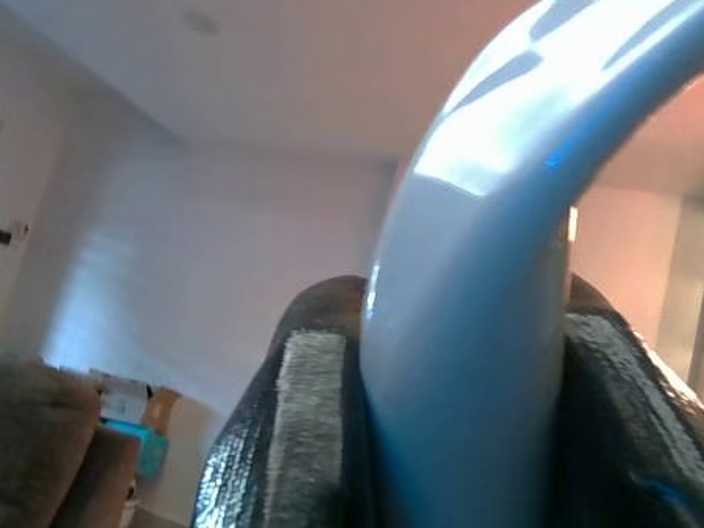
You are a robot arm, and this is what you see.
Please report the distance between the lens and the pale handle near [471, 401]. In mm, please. 61
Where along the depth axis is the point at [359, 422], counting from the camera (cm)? 6.4
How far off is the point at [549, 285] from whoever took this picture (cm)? 5.9
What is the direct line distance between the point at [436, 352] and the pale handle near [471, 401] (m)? 0.006
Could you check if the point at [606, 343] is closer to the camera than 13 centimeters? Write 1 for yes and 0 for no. 1
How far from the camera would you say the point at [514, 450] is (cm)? 6.3
